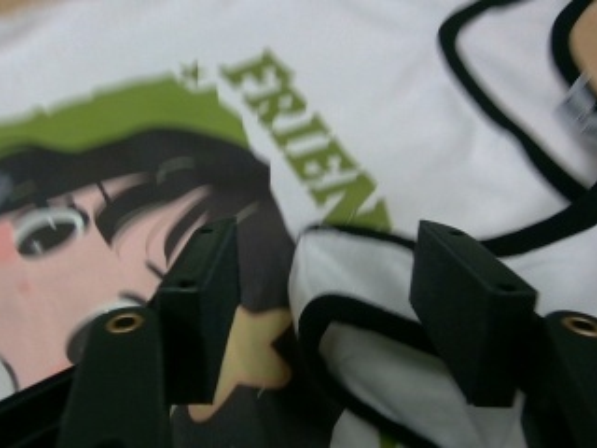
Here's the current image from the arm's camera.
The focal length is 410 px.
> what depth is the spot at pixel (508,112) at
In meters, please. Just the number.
0.178
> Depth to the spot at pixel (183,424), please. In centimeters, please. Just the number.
10.5
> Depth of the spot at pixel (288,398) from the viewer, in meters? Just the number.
0.110
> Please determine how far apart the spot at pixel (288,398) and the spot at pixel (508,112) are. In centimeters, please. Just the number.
15.1
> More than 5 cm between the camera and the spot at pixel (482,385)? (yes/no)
yes
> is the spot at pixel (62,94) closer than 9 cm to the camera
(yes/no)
no
